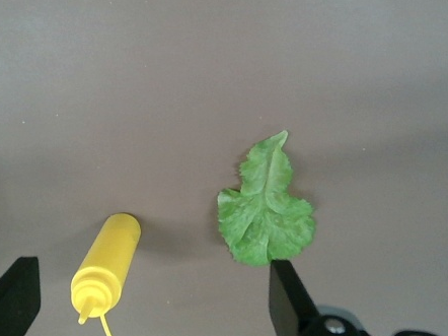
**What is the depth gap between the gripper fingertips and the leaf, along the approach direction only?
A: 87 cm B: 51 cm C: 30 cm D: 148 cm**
C

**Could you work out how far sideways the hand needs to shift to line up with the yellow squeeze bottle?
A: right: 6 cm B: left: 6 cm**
B

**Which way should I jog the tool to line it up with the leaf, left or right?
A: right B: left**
A

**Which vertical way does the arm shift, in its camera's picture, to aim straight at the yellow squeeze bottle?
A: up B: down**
B

